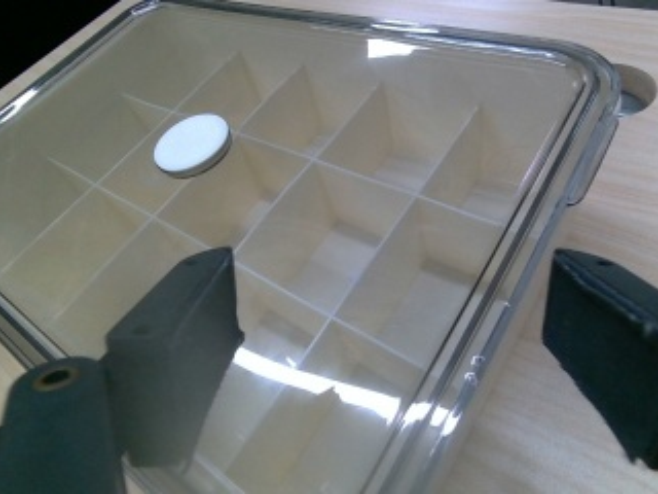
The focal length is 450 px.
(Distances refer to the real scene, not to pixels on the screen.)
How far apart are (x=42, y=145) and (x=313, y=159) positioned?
0.176m

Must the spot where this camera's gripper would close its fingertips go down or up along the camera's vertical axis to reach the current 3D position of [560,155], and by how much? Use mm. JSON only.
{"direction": "up", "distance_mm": 38}

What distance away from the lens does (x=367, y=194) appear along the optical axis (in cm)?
20.8

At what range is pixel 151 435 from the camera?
71 millimetres

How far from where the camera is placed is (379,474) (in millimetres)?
102

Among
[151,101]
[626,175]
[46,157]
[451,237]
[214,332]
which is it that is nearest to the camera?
[214,332]

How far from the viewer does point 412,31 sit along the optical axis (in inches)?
8.26

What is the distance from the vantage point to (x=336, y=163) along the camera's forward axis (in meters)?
0.227

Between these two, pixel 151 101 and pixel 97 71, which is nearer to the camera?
pixel 97 71

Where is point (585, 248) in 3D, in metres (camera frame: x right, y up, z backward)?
(0.121, 0.000, -0.204)

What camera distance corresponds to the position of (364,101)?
23.0 centimetres

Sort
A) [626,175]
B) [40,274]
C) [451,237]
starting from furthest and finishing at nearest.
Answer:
[40,274], [626,175], [451,237]

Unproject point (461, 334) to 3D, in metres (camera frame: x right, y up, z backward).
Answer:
(0.034, -0.023, -0.114)

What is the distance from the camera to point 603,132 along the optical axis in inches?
5.63

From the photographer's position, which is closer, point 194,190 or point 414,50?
point 414,50

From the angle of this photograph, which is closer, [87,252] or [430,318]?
[430,318]

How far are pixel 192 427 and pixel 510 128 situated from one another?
0.189 meters

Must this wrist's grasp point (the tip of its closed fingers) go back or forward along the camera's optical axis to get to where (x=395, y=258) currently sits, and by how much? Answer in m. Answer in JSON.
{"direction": "forward", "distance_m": 0.079}

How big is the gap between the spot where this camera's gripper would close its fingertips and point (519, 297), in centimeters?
3.8

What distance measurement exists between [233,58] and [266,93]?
0.030 metres

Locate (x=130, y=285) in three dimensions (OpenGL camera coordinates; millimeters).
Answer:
(-97, -19, -222)

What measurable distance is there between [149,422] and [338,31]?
215 millimetres

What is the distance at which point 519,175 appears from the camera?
0.723ft

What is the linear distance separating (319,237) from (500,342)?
138 mm

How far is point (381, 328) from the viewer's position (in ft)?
0.668

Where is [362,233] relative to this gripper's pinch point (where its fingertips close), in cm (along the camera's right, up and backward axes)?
(0.4, 1.6, -12.7)

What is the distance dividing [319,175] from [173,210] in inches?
3.00
